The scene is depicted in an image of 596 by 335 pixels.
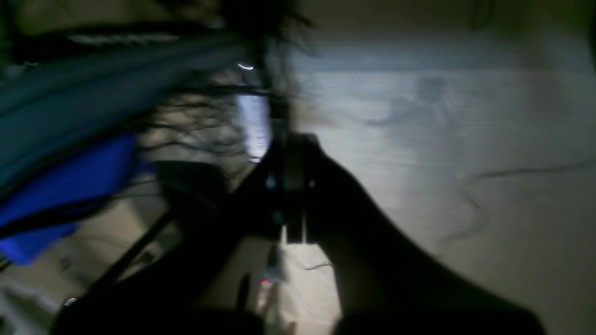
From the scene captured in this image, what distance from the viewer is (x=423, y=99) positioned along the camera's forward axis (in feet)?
0.788

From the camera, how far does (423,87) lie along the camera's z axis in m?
0.235

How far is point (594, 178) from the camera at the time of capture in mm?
234
